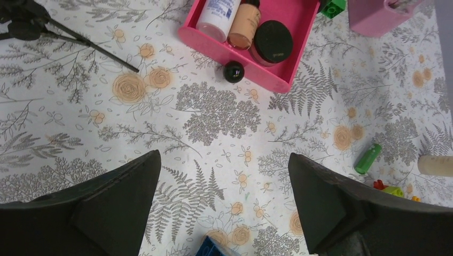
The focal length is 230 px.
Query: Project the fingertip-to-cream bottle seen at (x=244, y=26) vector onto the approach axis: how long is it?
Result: 22.7 cm
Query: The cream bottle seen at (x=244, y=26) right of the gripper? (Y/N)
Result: Y
